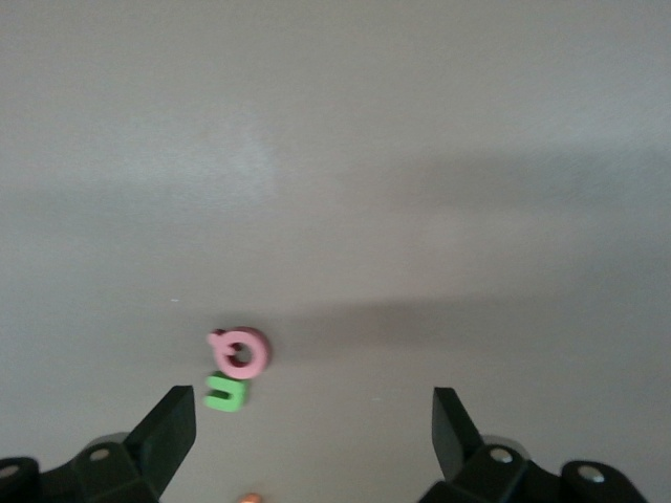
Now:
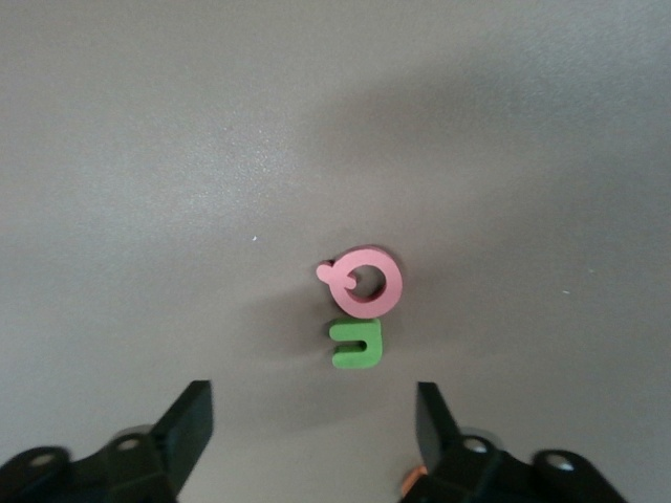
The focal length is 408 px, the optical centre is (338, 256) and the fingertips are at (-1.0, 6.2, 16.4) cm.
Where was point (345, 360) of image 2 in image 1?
[214, 402]
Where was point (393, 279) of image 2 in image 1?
[261, 357]
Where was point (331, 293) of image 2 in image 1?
[214, 354]
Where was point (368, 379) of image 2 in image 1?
[227, 421]
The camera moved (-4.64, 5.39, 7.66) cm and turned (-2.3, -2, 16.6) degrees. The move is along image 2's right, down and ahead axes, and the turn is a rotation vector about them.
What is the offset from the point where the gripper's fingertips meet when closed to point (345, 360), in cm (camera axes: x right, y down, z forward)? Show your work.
In image 1: (214, 402)
Lens distortion: small
Without the rotation = (214, 402) rotated by (2.3, 2, -16.6) degrees = (274, 409)
Disparity in x = 274 - 345 = -71 px
Pixels from centre = 274 - 338 = -64 px
Depth = (focal length · move right - pixels from centre · move ahead) / disparity = (408 · (-4.64) - (-64) · 7.66) / (-71) = (-1893.12 - (-490.24)) / (-71) = -1402.88 / (-71) = 19.8 cm
Right of the camera = (x - centre x) · depth / focal length = (345 - 338) · 19.8 / 408 = 0.3 cm
Down from the camera = (y - centre y) · depth / focal length = (360 - 256) · 19.8 / 408 = 5.0 cm
From the fingertips = (right, down, depth) - fingertips = (0.3, 5.0, 19.8) - (-1.0, 6.2, 16.4) = (1.3, -1.2, 3.4) cm
Between the fingers? no
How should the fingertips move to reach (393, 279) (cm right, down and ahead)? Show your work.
In image 1: (261, 357)
Lens distortion: small
Without the rotation = (261, 357) rotated by (2.3, 2, -16.6) degrees = (305, 355)
Disparity in x = 305 - 393 = -88 px
Pixels from centre = 305 - 338 = -33 px
Depth = (focal length · move right - pixels from centre · move ahead) / disparity = (408 · (-4.64) - (-33) · 7.66) / (-88) = (-1893.12 - (-252.78)) / (-88) = -1640.34 / (-88) = 18.6 cm
Right of the camera = (x - centre x) · depth / focal length = (393 - 338) · 18.6 / 408 = 2.5 cm
Down from the camera = (y - centre y) · depth / focal length = (279 - 256) · 18.6 / 408 = 1.0 cm
From the fingertips = (right, down, depth) - fingertips = (2.5, 1.0, 18.6) - (-1.0, 6.2, 16.4) = (3.5, -5.2, 2.2) cm
Between the fingers? no
